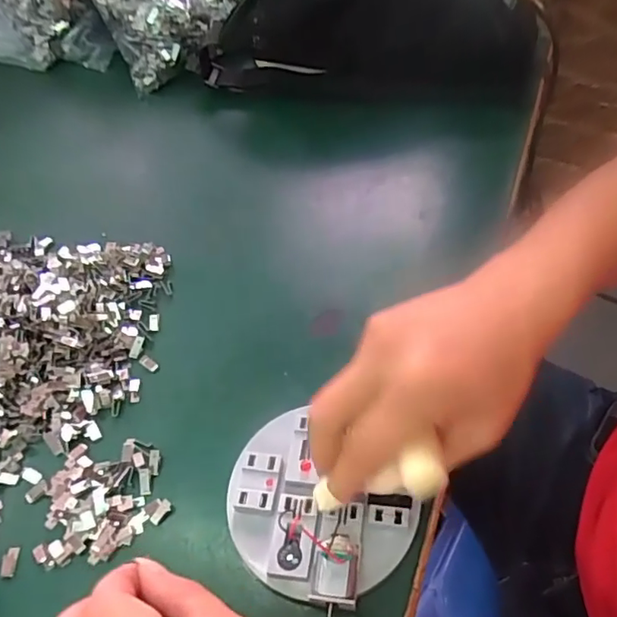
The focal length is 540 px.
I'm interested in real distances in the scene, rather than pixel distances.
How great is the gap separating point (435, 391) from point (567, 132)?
4.131 feet

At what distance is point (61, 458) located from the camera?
329 mm

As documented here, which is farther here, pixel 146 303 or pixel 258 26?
pixel 258 26

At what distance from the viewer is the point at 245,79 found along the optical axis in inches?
20.58

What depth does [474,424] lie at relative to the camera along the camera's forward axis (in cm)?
23.9

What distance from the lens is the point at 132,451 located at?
32.6 centimetres

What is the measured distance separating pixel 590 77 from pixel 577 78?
1.05 inches

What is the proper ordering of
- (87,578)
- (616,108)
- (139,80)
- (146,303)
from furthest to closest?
1. (616,108)
2. (139,80)
3. (146,303)
4. (87,578)

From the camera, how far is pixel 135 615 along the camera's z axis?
22.6 cm

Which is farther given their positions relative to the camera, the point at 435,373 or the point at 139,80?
the point at 139,80

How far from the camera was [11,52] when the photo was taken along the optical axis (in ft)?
1.810

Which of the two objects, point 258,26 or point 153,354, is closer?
point 153,354

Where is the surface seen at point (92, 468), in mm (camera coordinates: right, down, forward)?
(-121, 92, 322)

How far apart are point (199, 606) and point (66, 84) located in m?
0.494

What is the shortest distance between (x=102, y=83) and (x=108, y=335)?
0.299 metres

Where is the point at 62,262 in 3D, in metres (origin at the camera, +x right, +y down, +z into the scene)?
(-0.170, -0.032, 0.397)

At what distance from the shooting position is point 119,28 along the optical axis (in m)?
0.520

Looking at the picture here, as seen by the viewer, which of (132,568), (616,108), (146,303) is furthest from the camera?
(616,108)

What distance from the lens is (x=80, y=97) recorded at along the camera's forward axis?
54.5 cm

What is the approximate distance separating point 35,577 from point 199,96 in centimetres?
39.7

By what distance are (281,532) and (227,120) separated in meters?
0.381

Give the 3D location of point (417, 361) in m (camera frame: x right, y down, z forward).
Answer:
(0.048, 0.023, 0.228)

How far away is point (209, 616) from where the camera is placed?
24.7 cm
